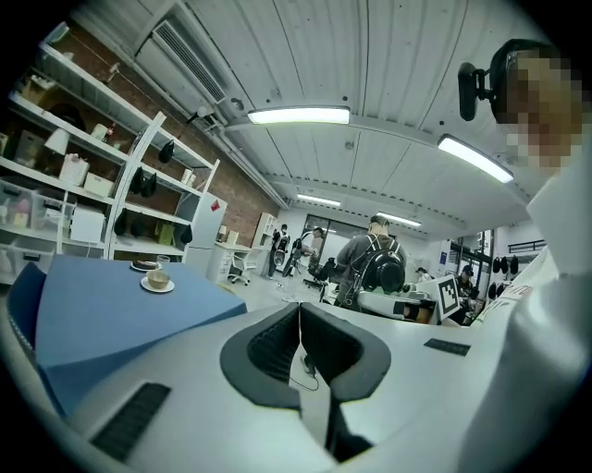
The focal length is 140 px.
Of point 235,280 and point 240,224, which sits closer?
point 235,280

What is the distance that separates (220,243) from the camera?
2.70 m

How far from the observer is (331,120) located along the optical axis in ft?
3.91

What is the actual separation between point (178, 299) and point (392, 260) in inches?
45.65

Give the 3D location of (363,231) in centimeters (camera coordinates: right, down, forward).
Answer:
(244.0, -11.0, 489.0)

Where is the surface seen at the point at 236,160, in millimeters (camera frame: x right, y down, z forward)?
(-1235, -1515, 2525)

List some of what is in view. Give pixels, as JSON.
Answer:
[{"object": "dark dish", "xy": [144, 265]}]

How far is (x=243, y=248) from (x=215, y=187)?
161.7 cm

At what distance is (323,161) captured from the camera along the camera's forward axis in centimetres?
252.5

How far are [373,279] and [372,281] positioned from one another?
0.02m

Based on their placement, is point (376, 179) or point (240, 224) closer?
point (376, 179)

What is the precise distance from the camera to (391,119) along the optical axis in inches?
46.25

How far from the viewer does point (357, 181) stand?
2810 mm

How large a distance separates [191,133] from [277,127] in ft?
4.61

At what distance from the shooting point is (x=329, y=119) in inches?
46.79

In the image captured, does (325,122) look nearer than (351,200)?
Yes

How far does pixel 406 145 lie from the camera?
143.1 cm

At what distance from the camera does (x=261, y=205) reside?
423.1cm
